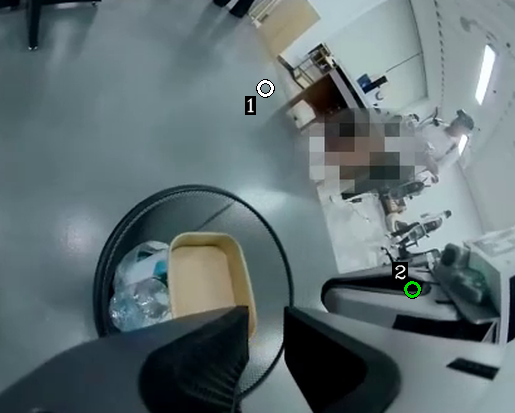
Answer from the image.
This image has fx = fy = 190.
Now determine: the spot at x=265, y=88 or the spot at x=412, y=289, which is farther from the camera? The spot at x=265, y=88 is the more distant one.
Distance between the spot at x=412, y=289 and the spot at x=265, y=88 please Just about 1272 millimetres.
